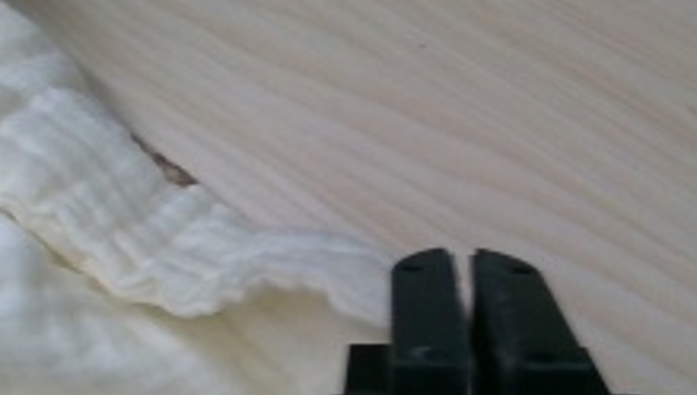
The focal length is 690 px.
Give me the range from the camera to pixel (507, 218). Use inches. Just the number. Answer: 7.4
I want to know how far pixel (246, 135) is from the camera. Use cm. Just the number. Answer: 20.3
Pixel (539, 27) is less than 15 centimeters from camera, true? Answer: No.
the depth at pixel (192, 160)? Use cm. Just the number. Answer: 19.6
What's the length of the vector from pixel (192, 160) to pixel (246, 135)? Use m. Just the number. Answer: 0.017
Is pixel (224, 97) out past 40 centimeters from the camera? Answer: No.
